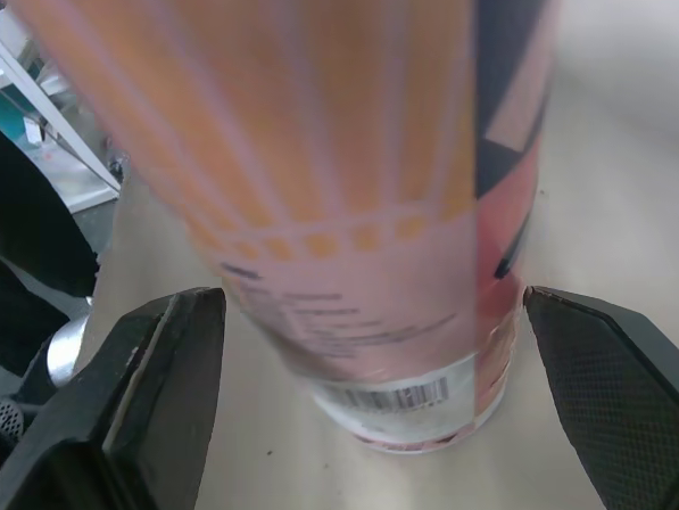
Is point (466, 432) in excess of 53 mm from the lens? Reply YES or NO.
YES
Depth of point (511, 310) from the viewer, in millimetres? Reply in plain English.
Its depth is about 87 mm.
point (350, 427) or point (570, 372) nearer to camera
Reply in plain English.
The nearer one is point (570, 372).
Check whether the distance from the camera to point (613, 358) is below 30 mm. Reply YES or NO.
NO
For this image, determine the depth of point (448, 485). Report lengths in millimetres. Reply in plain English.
I'd say 111 mm.
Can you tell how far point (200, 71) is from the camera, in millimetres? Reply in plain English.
The depth is 45 mm.
